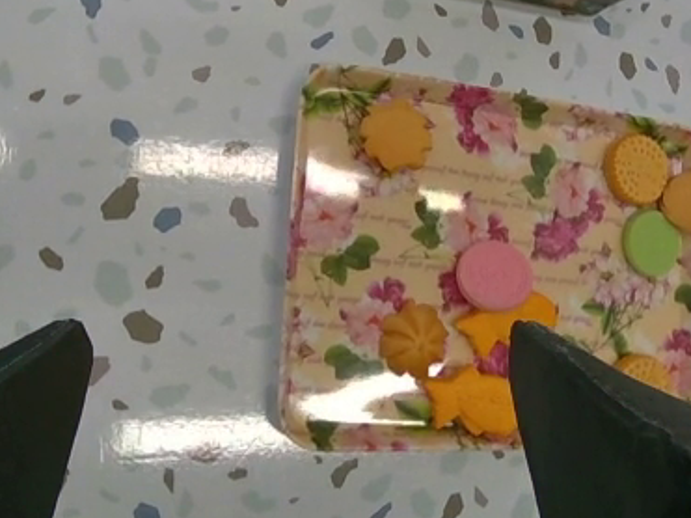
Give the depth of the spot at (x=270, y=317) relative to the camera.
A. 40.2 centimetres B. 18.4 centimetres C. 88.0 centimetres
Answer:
A. 40.2 centimetres
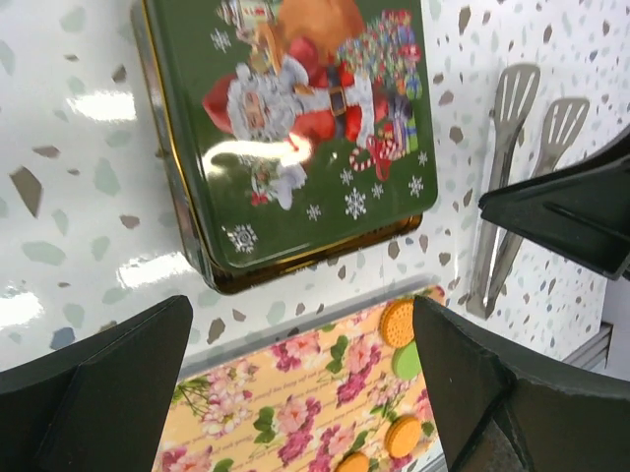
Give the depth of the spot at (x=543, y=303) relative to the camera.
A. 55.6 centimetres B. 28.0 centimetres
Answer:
A. 55.6 centimetres
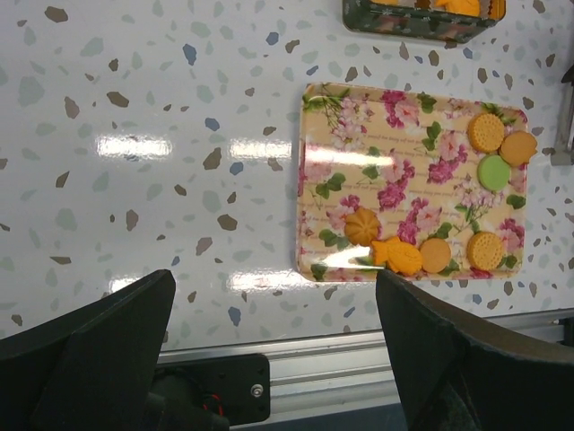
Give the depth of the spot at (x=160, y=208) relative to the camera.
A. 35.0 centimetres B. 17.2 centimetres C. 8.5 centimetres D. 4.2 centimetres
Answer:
A. 35.0 centimetres
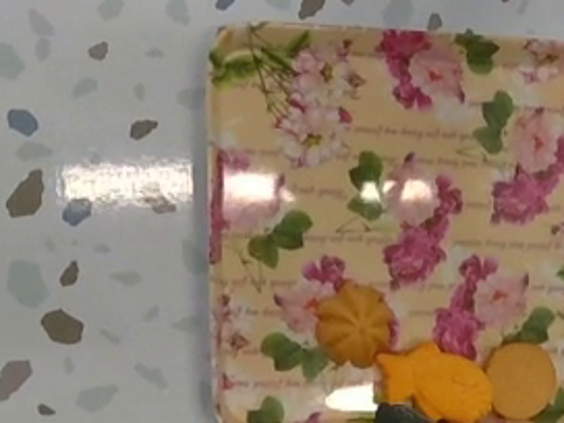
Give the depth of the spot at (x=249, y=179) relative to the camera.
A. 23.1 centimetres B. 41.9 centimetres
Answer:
B. 41.9 centimetres
